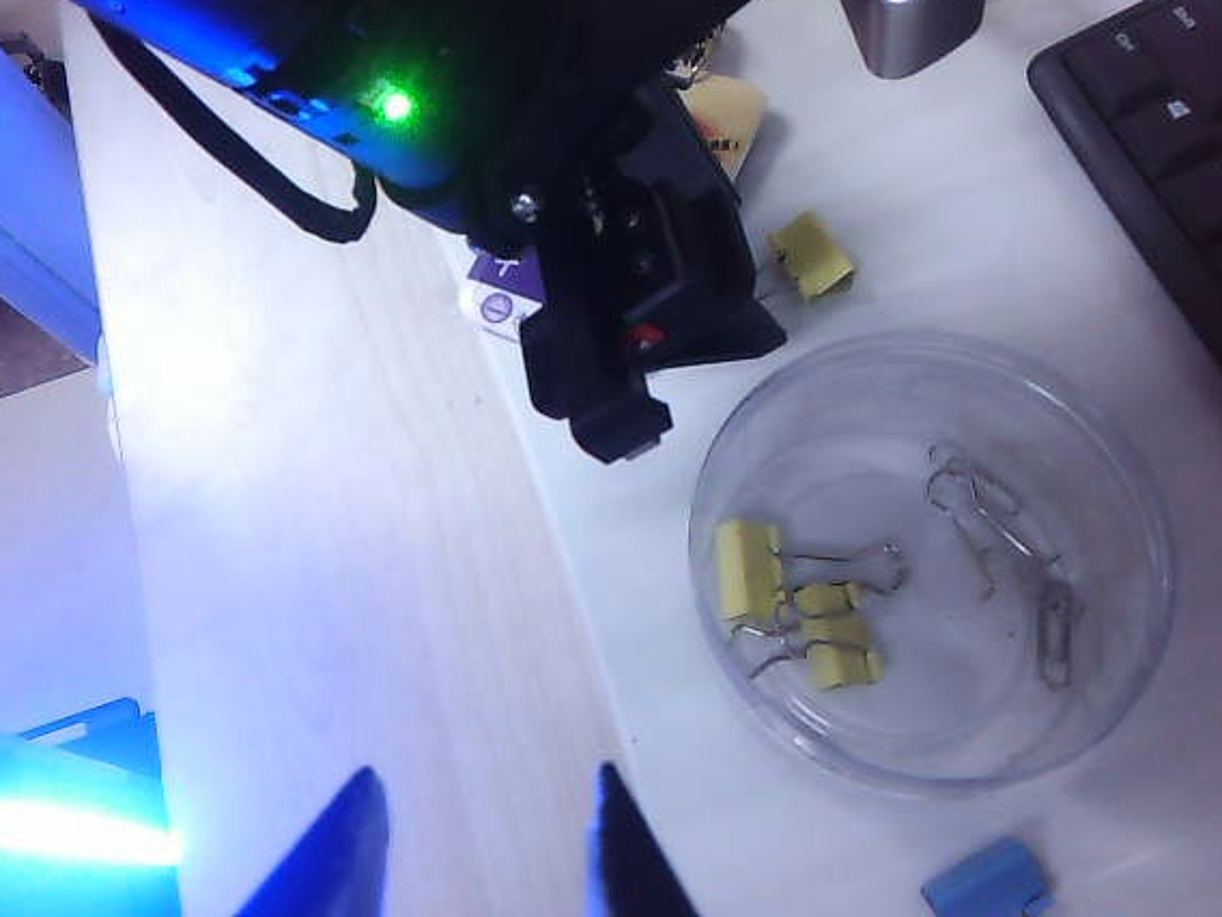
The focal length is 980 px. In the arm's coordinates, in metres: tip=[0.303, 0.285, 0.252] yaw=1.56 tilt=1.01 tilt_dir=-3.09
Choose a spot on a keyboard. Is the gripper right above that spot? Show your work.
Keyboard: pixel (1156, 93)
Going straight down, the gripper lands at: (623, 841)
Gap right in the picture ~ 0.159 m
Gap up in the picture ~ 0.204 m
Picture right, in the arm's axes = (cos(yaw), sin(yaw)) = (cos(1.56), sin(1.56)) = (0.011, 1.000)
Picture up, in the arm's axes = (-sin(yaw), cos(yaw)) = (-1.000, 0.011)
Move = gap right * picture right + gap up * picture up = 0.159 * (0.011, 1.000) + 0.204 * (-1.000, 0.011) = (-0.202, 0.161) m
Goal = tip + move = (0.303, 0.285) + (-0.202, 0.161) = (0.101, 0.446) m
Distance to move = sqrt((-0.202)**2 + 0.161**2) = 0.258 m
Lined up (within 0.02 m)? 0.258 >= 0.02, so no
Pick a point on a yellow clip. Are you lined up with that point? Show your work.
Yellow clip: pixel (812, 255)
Going straight down, the gripper lands at: (623, 841)
Gap right in the picture ~ 0.058 m
Gap up in the picture ~ 0.165 m
Picture right, in the arm's axes = (cos(yaw), sin(yaw)) = (cos(1.56), sin(1.56)) = (0.011, 1.000)
Picture up, in the arm's axes = (-sin(yaw), cos(yaw)) = (-1.000, 0.011)
Move = gap right * picture right + gap up * picture up = 0.058 * (0.011, 1.000) + 0.165 * (-1.000, 0.011) = (-0.164, 0.060) m
Goal = tip + move = (0.303, 0.285) + (-0.164, 0.060) = (0.139, 0.345) m
Distance to move = sqrt((-0.164)**2 + 0.060**2) = 0.175 m
Lined up (within 0.02 m)? 0.175 >= 0.02, so no
